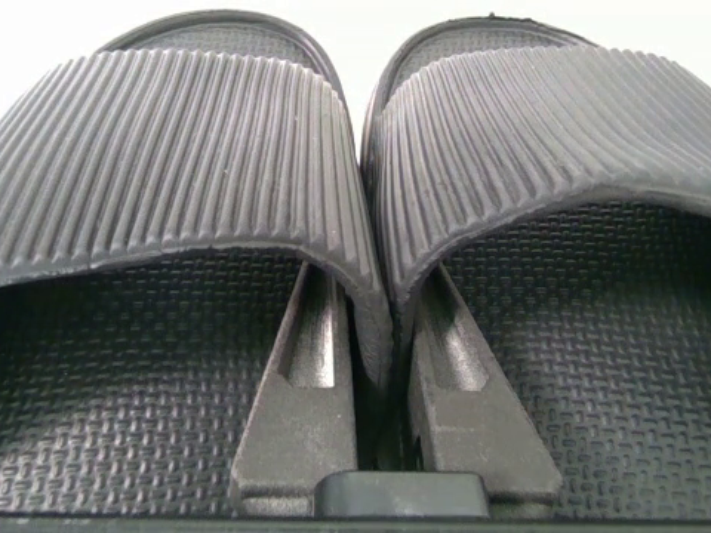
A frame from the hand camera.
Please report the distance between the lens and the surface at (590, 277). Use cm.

12.6

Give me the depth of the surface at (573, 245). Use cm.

12.6

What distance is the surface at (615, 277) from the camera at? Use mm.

126

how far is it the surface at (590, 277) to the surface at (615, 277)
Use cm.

0.6

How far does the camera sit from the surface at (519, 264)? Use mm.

119

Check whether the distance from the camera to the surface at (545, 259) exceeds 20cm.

no

